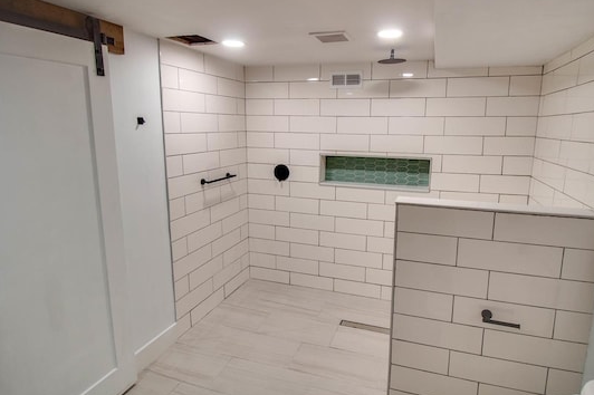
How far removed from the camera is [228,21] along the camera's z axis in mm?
1659

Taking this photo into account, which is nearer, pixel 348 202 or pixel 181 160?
pixel 181 160

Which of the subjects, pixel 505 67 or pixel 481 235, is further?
pixel 505 67

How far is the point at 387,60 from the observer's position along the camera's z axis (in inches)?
80.4

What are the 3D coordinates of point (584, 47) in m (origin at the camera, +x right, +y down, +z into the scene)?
(1.39, -0.72, 1.50)

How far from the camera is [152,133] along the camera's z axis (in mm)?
2101

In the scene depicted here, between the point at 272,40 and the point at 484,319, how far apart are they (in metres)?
1.86

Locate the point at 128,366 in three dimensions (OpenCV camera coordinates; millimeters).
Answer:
(-951, 964, 2017)

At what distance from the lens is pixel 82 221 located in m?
1.67

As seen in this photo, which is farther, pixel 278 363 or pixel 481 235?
pixel 278 363

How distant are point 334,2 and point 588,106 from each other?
1.23 m

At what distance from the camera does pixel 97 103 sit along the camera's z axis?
65.7 inches

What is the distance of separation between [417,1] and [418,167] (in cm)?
159

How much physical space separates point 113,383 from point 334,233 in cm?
184

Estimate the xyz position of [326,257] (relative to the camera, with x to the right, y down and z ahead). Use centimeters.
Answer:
(28, 54, 307)

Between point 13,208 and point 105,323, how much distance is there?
753 mm

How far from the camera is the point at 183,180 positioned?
238cm

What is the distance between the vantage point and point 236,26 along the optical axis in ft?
5.70

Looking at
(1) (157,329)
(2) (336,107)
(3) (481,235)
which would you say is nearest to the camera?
(3) (481,235)

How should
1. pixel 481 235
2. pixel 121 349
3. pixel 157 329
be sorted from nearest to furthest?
1. pixel 481 235
2. pixel 121 349
3. pixel 157 329

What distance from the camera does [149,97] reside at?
2.05 meters

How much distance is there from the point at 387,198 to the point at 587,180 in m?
1.46

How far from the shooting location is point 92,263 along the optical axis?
5.70ft
